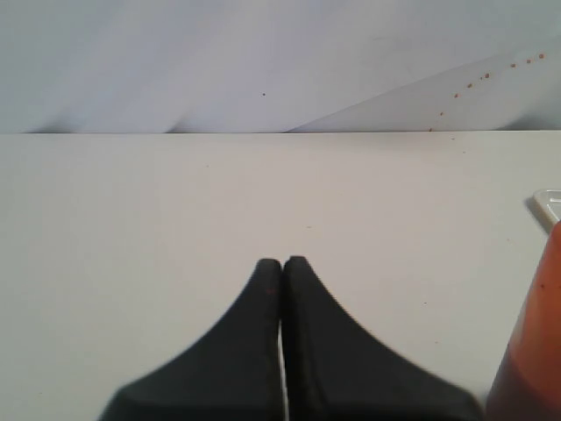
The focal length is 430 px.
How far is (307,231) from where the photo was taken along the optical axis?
0.47 m

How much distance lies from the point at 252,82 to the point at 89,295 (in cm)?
37.1

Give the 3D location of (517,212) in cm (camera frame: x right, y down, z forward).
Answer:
(28.1, 2.5, 51.3)

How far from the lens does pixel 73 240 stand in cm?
44.3

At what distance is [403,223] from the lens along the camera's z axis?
1.598 ft

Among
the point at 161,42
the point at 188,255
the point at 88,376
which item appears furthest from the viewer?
the point at 161,42

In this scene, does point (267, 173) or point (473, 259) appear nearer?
point (473, 259)

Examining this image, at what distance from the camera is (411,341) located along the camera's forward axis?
1.129 ft

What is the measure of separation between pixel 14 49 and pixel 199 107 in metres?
0.24

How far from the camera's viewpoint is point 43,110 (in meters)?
0.62

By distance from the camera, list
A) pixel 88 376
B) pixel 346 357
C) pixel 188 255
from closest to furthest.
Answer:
pixel 346 357
pixel 88 376
pixel 188 255

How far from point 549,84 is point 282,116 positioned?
0.43m

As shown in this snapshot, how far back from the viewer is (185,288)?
0.39m

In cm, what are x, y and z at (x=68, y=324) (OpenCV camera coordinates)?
(-16.9, 10.7, 35.0)

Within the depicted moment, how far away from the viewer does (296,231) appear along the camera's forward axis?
1.528 ft

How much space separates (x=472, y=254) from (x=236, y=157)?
13.05 inches

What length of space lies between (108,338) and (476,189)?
460 mm

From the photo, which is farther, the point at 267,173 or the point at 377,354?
the point at 267,173

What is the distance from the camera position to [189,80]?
0.61m

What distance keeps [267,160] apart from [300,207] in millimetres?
127

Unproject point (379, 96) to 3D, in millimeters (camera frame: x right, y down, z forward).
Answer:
(154, -146, 666)

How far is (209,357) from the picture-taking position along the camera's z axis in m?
0.07

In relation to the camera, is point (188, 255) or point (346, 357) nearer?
point (346, 357)
